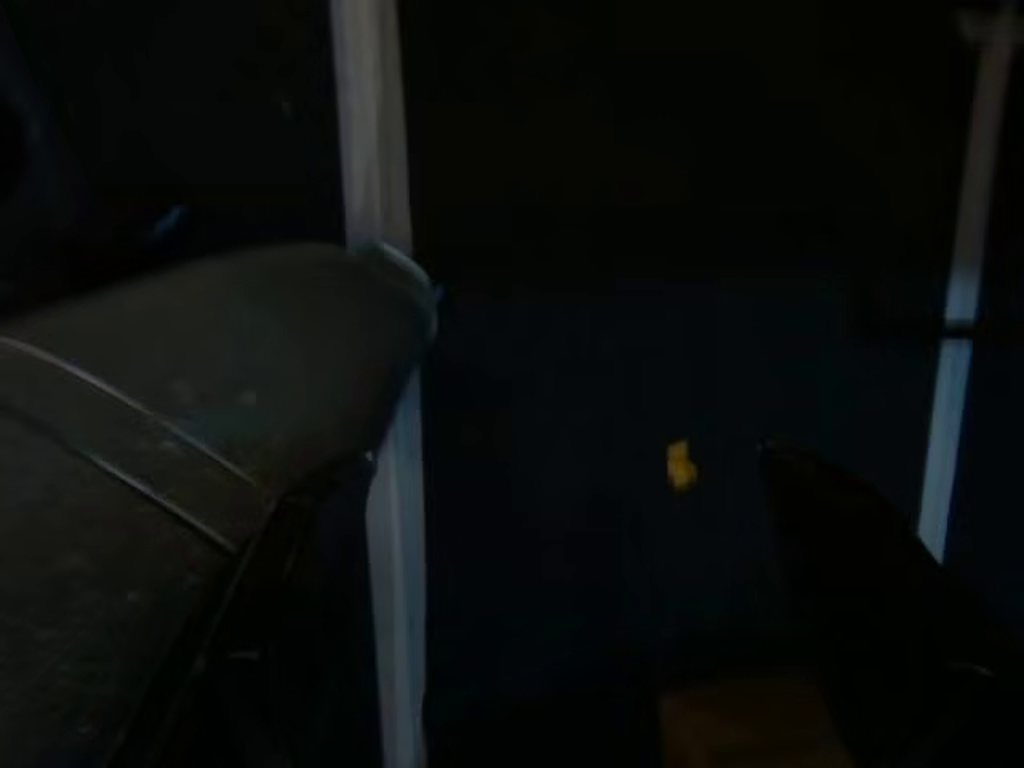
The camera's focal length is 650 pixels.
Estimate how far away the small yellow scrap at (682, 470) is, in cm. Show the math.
Physical size ≈ 6.0 cm
Edges: (682, 440), (682, 492)
Size in pixels = 492 - 440 = 52 px
Distance from the camera = focal length * physical size / size in pixels = 650 * 6.0 / 52 = 75.0 cm
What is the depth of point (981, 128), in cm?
66.1
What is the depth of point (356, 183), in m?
0.59
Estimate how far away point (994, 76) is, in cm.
64.8
